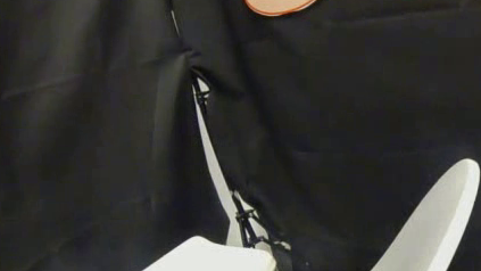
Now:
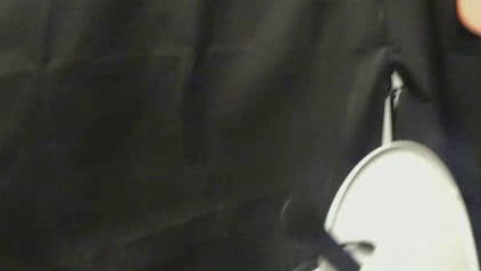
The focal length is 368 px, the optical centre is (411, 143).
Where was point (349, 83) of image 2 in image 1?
[152, 98]
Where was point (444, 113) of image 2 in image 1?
[258, 105]
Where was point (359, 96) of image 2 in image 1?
[165, 108]
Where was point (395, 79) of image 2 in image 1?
[200, 82]
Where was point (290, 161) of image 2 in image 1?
[113, 184]
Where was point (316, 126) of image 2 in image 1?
[130, 145]
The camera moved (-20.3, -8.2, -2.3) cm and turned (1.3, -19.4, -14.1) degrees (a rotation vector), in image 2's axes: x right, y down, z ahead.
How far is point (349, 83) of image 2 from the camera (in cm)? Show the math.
In image 1: (152, 98)
Lens distortion: too large to triangulate
Depth by eye ≈ 124.4 cm
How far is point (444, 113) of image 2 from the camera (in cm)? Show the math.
In image 1: (258, 105)
Lens distortion: too large to triangulate
Depth by eye ≈ 138.3 cm
